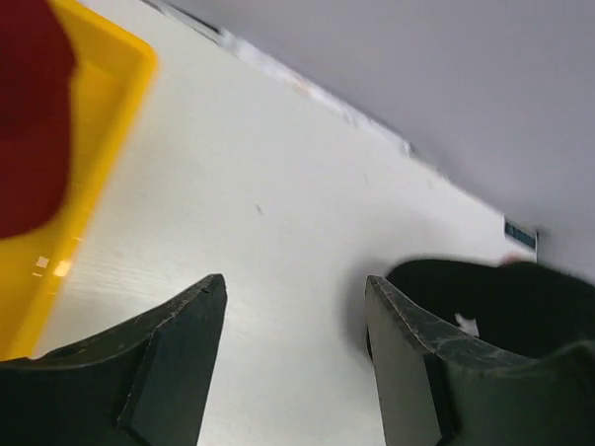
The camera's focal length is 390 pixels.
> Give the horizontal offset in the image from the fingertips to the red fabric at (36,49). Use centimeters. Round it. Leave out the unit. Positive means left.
21
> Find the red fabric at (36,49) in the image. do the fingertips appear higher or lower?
lower
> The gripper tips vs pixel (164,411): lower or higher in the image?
higher
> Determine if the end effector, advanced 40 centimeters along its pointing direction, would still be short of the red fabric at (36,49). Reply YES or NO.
NO
